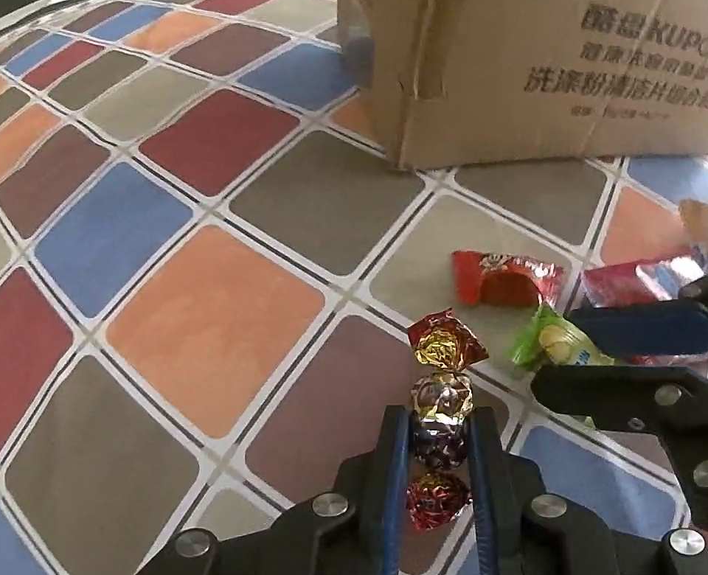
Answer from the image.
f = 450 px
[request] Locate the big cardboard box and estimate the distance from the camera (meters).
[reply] column 561, row 48, 0.152 metres
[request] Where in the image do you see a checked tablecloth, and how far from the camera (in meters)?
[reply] column 96, row 260, 0.180 metres
